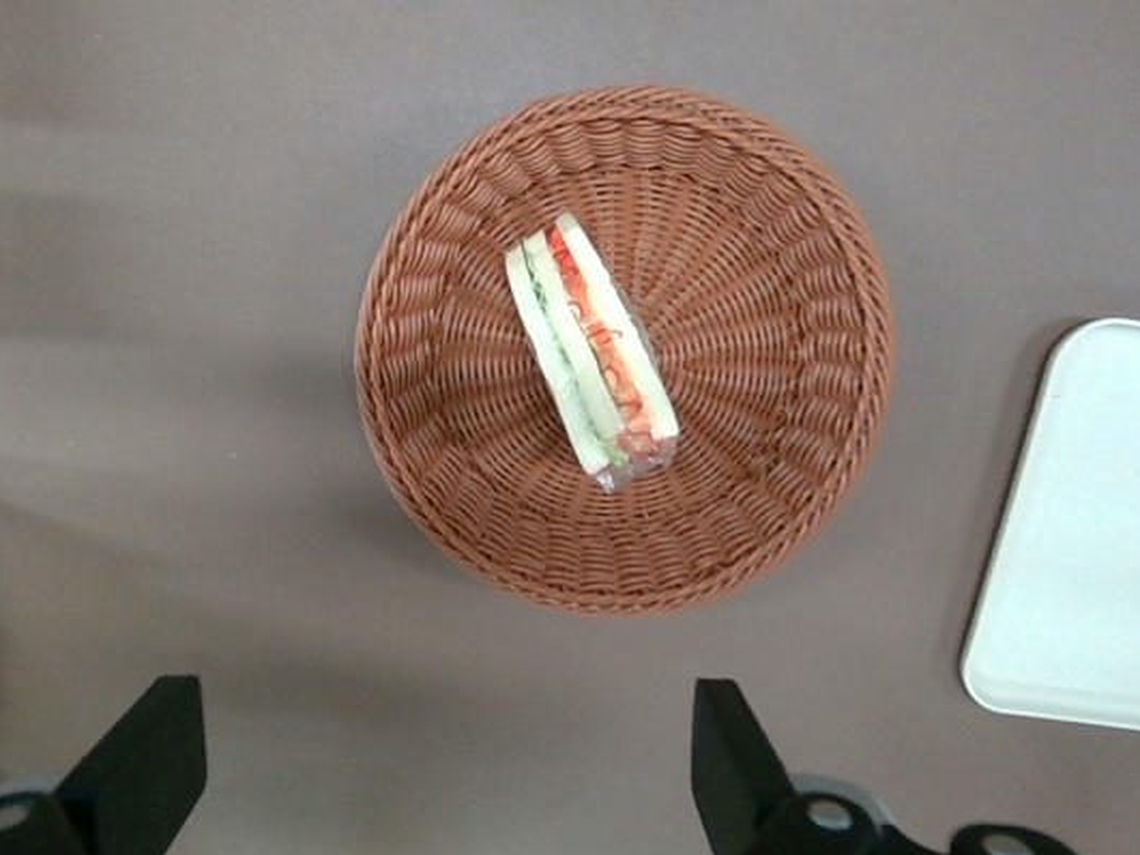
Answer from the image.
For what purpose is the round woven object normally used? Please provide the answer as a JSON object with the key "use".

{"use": "holding or carrying items"}

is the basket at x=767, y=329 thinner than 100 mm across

No.

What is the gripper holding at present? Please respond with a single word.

Nothing

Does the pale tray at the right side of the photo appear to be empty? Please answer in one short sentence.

Yes, the visible part of the pale tray appears to be empty.

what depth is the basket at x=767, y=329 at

It's 490 mm away.

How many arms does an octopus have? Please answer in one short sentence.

An octopus has eight arms.

